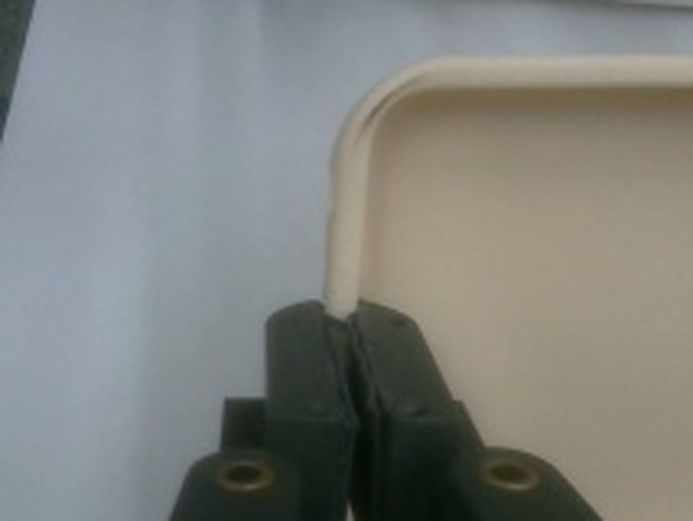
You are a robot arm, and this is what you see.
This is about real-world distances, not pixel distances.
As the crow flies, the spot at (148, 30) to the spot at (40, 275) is four inches.
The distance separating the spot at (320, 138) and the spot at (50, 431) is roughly five inches.
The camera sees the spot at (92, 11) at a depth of ten inches.
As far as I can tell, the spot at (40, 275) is eight inches from the camera.
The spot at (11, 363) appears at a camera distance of seven inches.
